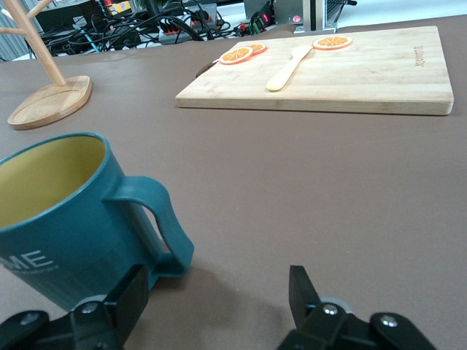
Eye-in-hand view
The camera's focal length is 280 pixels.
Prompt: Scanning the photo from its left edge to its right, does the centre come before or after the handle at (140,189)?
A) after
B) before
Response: A

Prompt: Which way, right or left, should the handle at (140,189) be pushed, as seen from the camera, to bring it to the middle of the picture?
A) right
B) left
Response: A

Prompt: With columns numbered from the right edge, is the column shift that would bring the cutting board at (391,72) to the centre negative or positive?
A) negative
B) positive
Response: B

